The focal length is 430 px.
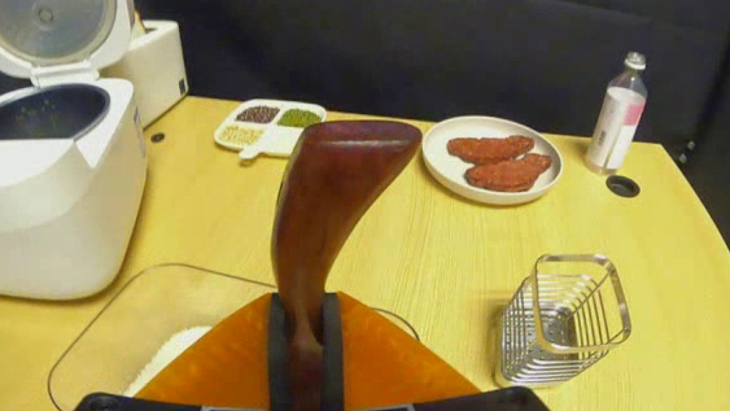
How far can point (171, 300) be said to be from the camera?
355mm

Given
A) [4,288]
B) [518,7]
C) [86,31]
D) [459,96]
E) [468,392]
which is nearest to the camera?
[468,392]

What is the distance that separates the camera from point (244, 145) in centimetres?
57.0

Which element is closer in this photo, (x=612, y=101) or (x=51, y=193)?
(x=51, y=193)

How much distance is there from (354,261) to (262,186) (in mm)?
177

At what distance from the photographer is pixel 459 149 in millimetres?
579

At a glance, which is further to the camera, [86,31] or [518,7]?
[518,7]

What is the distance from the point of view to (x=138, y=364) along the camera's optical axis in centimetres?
28.8

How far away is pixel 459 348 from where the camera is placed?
335mm

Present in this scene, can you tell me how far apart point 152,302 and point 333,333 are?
0.30 meters

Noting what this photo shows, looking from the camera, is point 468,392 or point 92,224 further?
point 92,224

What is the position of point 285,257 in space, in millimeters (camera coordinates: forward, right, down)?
(116, -22, 17)

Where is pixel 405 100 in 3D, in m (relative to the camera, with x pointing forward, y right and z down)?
(0.760, 0.079, -0.220)

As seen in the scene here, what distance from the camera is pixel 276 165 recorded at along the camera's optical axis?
1.807 feet

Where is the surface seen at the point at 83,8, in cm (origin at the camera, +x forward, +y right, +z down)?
(33.9, -31.6, -23.7)

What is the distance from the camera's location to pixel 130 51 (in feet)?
1.68

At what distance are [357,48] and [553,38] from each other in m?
0.37

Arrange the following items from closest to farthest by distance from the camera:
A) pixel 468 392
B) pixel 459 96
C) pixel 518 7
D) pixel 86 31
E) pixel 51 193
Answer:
pixel 468 392 → pixel 51 193 → pixel 86 31 → pixel 518 7 → pixel 459 96

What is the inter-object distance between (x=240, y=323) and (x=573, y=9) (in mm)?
761

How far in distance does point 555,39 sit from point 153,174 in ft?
2.34

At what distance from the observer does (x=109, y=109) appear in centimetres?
34.8

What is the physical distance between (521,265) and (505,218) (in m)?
0.08

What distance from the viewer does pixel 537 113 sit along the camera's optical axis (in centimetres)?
74.7
